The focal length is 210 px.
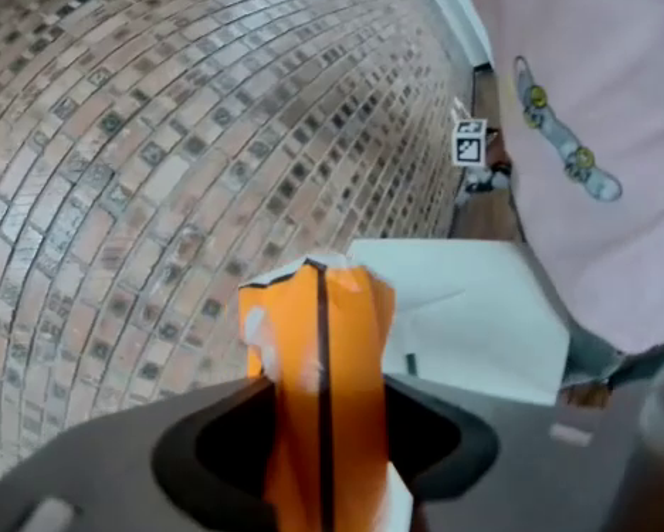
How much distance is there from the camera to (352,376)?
7.9cm

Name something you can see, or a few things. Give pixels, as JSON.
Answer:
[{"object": "box", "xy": [328, 396]}]

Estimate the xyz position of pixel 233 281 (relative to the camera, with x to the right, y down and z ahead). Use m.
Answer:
(-0.249, 0.039, 0.505)

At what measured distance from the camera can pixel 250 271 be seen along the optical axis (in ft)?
1.749

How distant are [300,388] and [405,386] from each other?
1.65 inches

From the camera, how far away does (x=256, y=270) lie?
21.41 inches

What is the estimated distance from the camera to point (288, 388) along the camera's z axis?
0.080 meters

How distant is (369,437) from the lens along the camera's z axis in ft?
0.238

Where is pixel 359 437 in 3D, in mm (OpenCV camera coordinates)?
(13, 69, 72)

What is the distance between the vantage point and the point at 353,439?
0.071 meters

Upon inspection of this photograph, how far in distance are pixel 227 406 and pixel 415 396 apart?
6.3cm

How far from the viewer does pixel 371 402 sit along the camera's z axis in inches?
3.05

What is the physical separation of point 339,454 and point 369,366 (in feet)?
0.125

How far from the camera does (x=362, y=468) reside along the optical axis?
0.067 m
